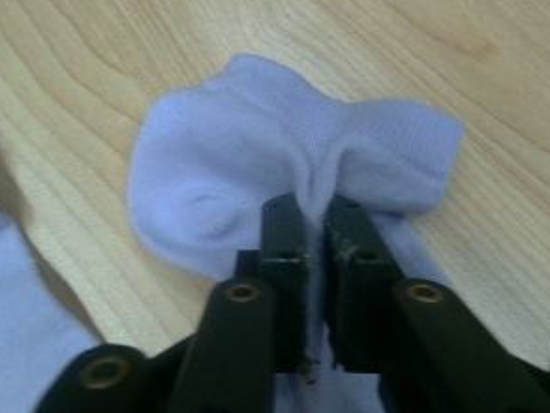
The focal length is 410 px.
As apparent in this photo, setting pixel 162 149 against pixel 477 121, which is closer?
pixel 162 149

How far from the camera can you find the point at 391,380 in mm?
72

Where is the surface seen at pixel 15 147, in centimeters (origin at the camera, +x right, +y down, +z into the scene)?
(-7.6, -1.7, 11.8)

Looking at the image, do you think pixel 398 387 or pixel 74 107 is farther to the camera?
pixel 74 107

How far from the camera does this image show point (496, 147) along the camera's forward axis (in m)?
0.122

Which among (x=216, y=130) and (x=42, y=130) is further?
(x=42, y=130)

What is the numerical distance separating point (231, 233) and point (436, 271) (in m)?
0.057

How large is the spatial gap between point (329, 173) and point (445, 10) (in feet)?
0.263

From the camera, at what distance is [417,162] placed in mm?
97

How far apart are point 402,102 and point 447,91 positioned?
0.038m

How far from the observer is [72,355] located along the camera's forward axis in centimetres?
10.2

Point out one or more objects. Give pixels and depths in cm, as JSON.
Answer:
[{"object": "bunched sock", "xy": [263, 166], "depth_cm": 9.6}]

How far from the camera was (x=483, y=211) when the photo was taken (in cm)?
11.8

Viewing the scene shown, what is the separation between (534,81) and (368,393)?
10.8 centimetres

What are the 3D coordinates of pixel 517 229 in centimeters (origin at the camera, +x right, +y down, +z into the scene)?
(6.9, 0.7, 11.7)

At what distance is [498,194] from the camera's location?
0.119 metres

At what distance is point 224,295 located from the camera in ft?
0.231

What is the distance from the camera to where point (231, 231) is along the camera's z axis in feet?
0.311
